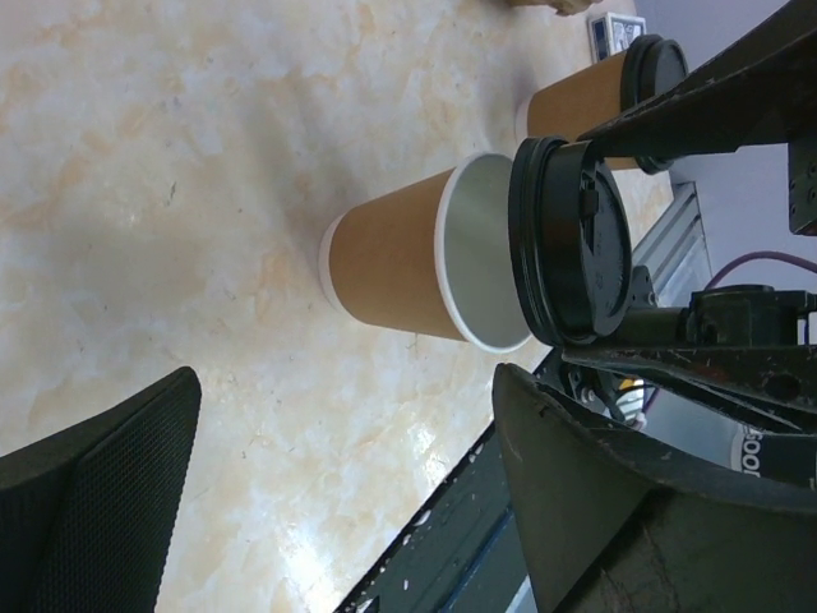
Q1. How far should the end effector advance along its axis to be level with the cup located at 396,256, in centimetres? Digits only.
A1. 8.7

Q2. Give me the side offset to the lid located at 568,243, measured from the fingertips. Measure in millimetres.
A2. right: 77

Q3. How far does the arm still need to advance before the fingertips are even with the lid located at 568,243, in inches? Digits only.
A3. 2.3

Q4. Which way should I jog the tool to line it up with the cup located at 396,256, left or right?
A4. right

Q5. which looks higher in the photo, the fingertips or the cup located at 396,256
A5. the cup located at 396,256

